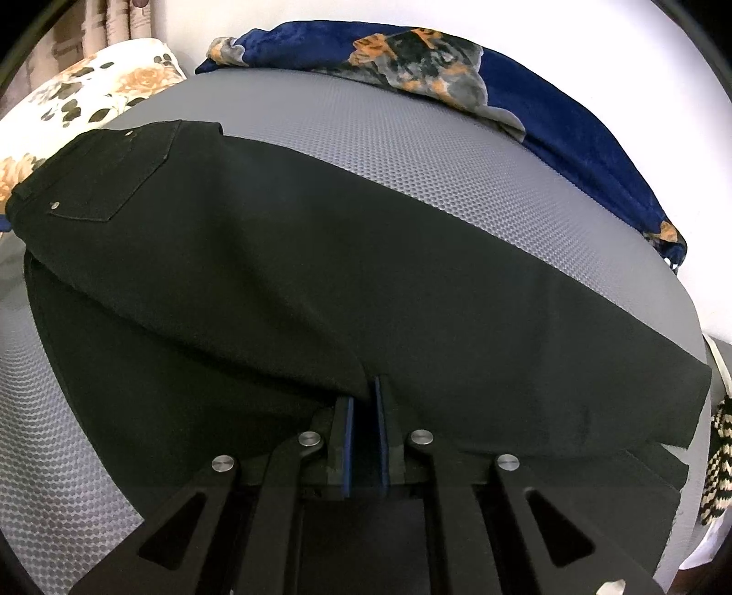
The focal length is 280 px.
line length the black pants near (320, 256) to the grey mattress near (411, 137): 196 millimeters
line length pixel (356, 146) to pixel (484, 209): 128 millimeters
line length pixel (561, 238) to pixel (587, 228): 72 millimeters
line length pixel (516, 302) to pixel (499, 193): 125 millimeters
